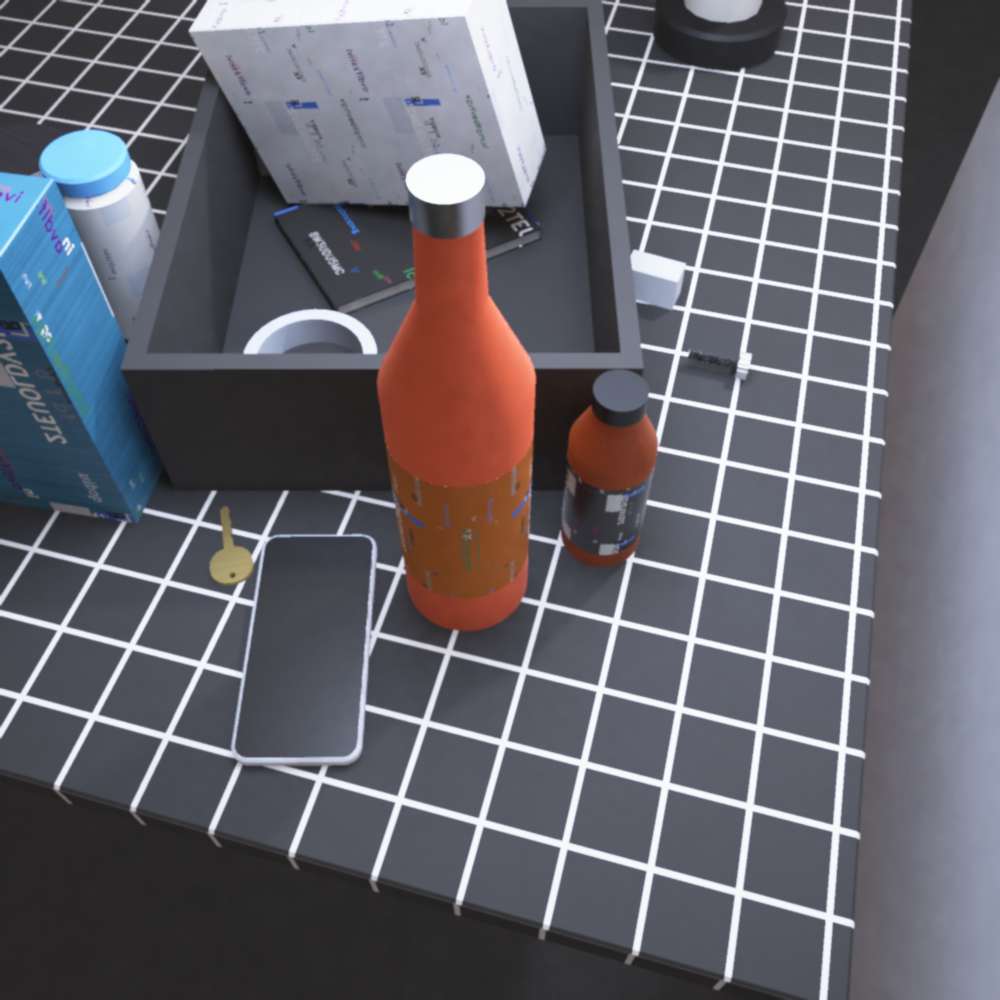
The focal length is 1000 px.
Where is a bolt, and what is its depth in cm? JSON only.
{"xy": [723, 361], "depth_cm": 72.0}
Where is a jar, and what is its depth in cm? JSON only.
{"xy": [106, 214], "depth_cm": 65.1}
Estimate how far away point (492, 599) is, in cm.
58.5
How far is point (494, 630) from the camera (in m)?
0.61
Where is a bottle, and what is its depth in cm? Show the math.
Location: (458, 414)
Endpoints: (378, 392), (534, 392)
Span in the image = 534 - 378 = 156 px
Actual span ≈ 7.3 cm
Distance from the camera = focal length × actual span / span in the image = 1000 × 7.3 / 156 = 46.8 cm
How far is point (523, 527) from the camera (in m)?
0.55
